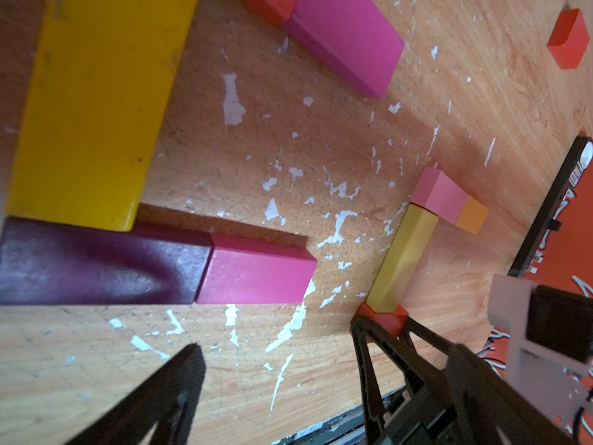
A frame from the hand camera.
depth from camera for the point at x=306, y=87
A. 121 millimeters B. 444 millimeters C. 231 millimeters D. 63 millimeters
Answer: A. 121 millimeters
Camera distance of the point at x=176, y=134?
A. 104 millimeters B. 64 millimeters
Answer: A. 104 millimeters
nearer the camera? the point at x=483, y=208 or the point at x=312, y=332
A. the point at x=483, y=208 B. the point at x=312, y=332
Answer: B. the point at x=312, y=332
